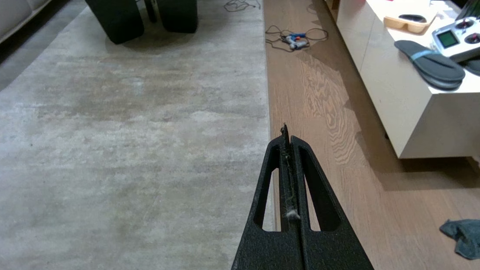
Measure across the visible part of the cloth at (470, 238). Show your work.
Physical size ≈ 13.1 cm
Endpoints: (468, 259), (472, 219)
Apparent size = sqrt((472 - 468)^2 + (259 - 219)^2) = 40 px
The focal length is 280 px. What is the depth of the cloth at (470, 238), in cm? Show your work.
Depth = focal length * physical size / apparent size = 280 * 13.1 / 40 = 91.7 cm
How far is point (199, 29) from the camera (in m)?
1.94
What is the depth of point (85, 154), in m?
1.20
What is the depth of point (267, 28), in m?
1.96
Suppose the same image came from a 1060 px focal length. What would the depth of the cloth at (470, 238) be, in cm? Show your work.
Depth = focal length * physical size / apparent size = 1060 * 13.1 / 40 = 347.1 cm
